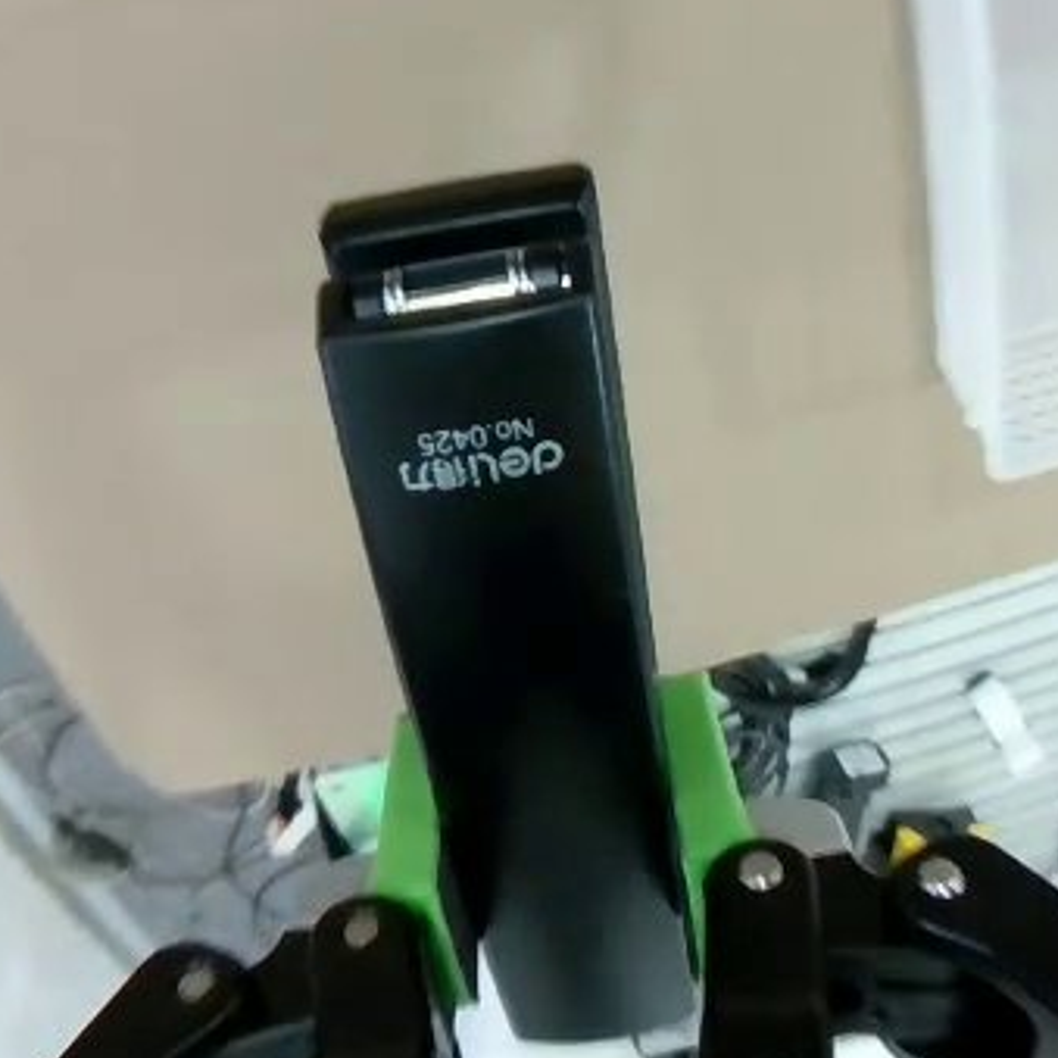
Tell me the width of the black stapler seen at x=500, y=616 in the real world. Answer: 2.7 centimeters
